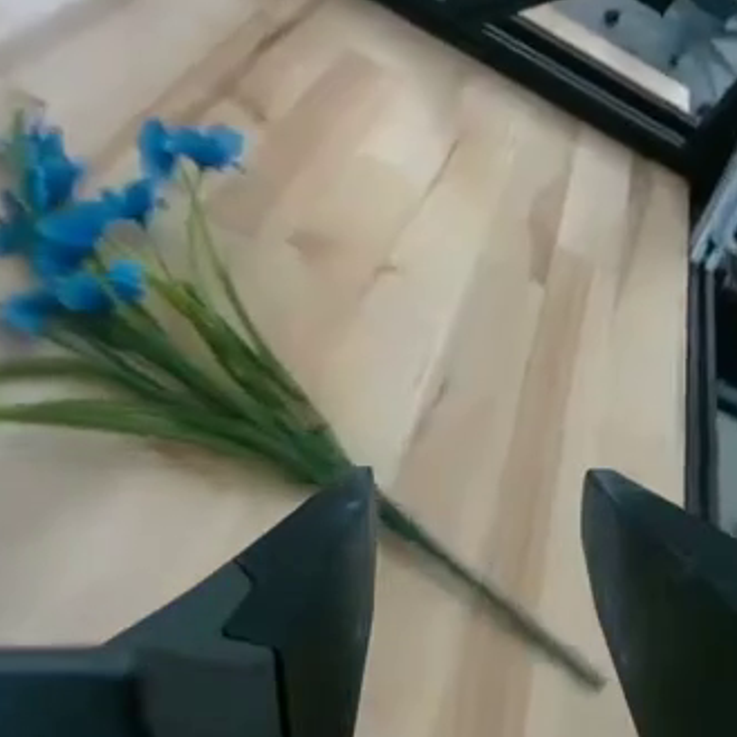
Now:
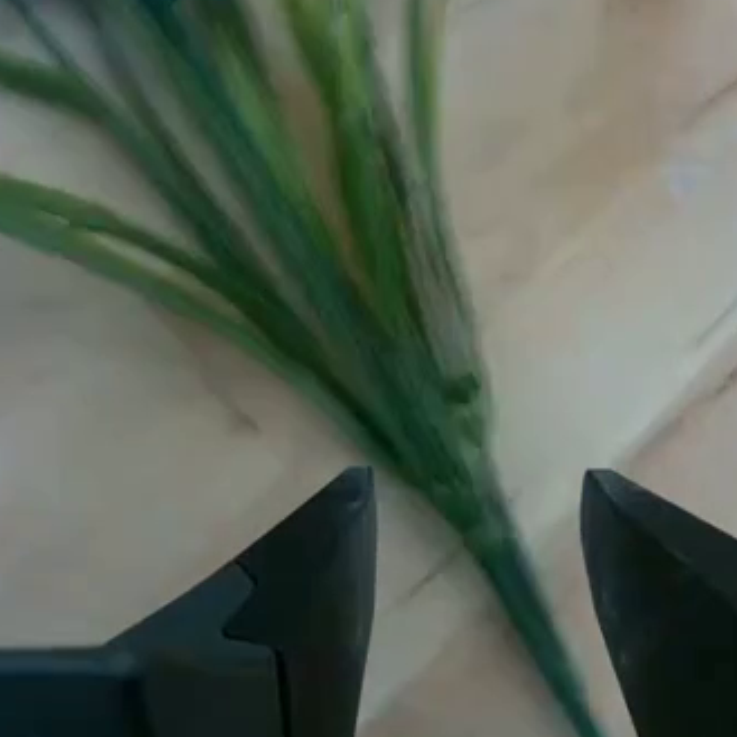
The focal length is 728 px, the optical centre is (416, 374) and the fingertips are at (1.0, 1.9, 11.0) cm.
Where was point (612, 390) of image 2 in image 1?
[386, 414]
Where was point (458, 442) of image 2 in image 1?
[326, 452]
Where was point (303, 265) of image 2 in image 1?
[219, 400]
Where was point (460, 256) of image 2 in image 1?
[288, 375]
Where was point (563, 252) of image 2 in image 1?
[333, 359]
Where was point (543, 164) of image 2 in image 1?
[306, 327]
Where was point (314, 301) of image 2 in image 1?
[232, 415]
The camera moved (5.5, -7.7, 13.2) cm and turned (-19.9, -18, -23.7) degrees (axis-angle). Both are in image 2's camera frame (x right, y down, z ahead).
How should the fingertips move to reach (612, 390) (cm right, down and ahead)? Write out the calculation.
Match in image 1: (386, 414)
Lens distortion: small
With the camera's turn undone = (386, 414) rotated by (19.9, 18, 23.7) degrees = (660, 190)
Shift in y = 190 - 390 = -200 px
Pixels from centre = 190 - 374 = -184 px
Depth = (focal length · move down - pixels from centre · move ahead) / shift = (728 · (-7.7) - (-184) · 13.2) / (-200) = (-5605.6 - (-2428.8)) / (-200) = -3176.8 / (-200) = 15.9 cm
Right of the camera = (x - centre x) · depth / focal length = (612 - 416) · 15.9 / 728 = 4.3 cm
Down from the camera = (y - centre y) · depth / focal length = (390 - 374) · 15.9 / 728 = 0.3 cm
Offset = (right, down, depth) - fingertips = (4.3, 0.3, 15.9) - (1.0, 1.9, 11.0) = (3.3, -1.6, 4.9) cm
Is that point where the fingertips would close? no
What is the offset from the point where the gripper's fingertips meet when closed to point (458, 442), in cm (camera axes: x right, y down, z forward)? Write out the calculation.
Match in image 1: (326, 452)
Lens distortion: small
With the camera's turn undone = (326, 452) rotated by (19.9, 18, 23.7) degrees = (583, 204)
Shift in y = 204 - 442 = -238 px
Pixels from centre = 204 - 374 = -170 px
Depth = (focal length · move down - pixels from centre · move ahead) / shift = (728 · (-7.7) - (-170) · 13.2) / (-238) = (-5605.6 - (-2244)) / (-238) = -3361.6 / (-238) = 14.1 cm
Right of the camera = (x - centre x) · depth / focal length = (458 - 416) · 14.1 / 728 = 0.8 cm
Down from the camera = (y - centre y) · depth / focal length = (442 - 374) · 14.1 / 728 = 1.3 cm
Offset = (right, down, depth) - fingertips = (0.8, 1.3, 14.1) - (1.0, 1.9, 11.0) = (-0.2, -0.6, 3.1) cm
Is that point where the fingertips would close? no
